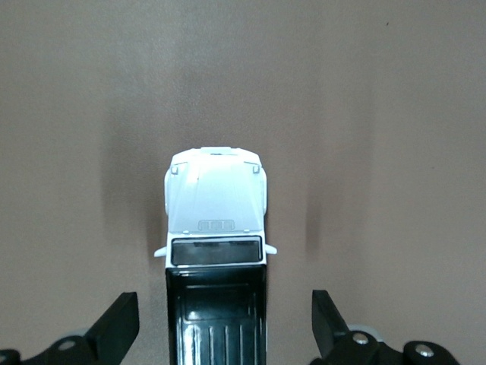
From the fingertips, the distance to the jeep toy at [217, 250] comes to 46 millimeters.
